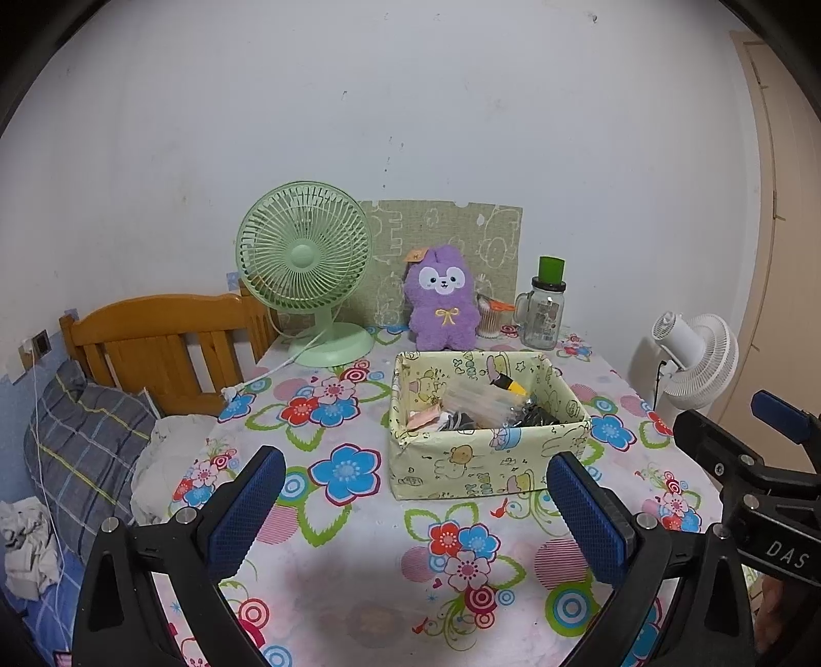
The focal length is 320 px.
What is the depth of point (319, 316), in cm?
58.4
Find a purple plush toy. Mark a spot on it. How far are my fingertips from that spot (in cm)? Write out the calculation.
Where the fingertips would meet: pixel (413, 441), depth ≈ 13.1 cm
Purple plush toy: pixel (443, 304), depth ≈ 58.9 cm
Forward = object depth - fingertip depth = 58.9 - 13.1 = 45.8 cm
Right of the fingertips ≈ 5.5 cm
Down from the fingertips ≈ -13.7 cm
Total distance = √(forward² + right² + down²) = √(45.8² + 5.5² + (-13.7)²) = 48.1 cm
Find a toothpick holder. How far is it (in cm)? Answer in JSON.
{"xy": [490, 318], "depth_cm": 65.3}
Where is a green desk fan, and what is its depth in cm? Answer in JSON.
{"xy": [308, 272], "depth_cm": 44.2}
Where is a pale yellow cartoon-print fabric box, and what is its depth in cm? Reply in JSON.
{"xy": [483, 457], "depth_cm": 27.1}
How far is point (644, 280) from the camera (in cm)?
70.1
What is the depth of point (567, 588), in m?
0.205
